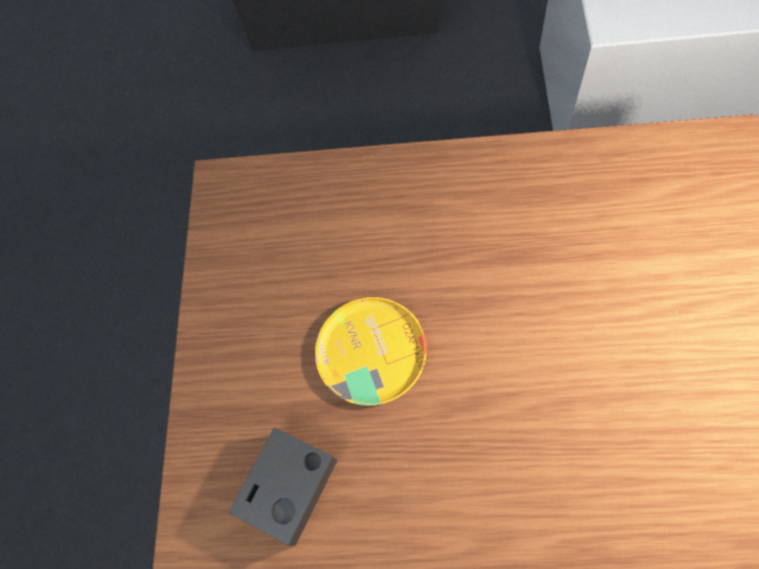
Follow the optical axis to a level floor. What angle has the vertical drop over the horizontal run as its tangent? Around 66 deg
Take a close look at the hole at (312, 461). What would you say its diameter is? Around 2.2 cm
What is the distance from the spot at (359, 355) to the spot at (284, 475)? Around 18.8 cm
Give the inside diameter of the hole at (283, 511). Around 3.0 cm
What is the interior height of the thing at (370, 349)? Around 1.1 cm
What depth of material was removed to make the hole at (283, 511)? Around 0.9 cm
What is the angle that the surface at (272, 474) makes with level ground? Around 0 deg
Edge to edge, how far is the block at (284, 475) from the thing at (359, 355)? Around 7.2 cm
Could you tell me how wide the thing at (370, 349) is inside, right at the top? Around 14.7 cm
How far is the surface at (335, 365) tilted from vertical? Around 90 deg
